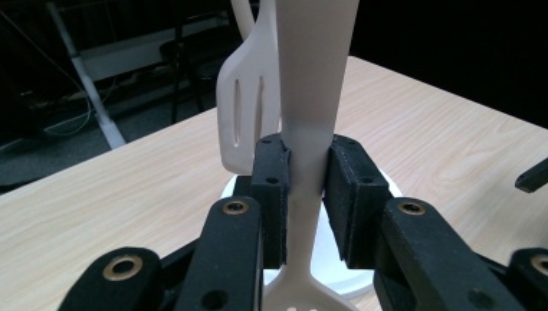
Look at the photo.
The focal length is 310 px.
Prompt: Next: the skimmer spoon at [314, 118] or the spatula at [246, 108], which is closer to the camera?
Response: The skimmer spoon sits closer.

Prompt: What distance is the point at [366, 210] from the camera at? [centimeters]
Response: It's 8.0cm away.

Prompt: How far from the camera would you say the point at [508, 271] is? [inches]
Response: Close to 2.4in.

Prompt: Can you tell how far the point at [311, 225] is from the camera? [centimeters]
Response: The depth is 11.3cm.

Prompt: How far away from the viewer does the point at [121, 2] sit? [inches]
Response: It's roughly 67.2in from the lens.

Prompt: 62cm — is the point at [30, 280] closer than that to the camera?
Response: yes

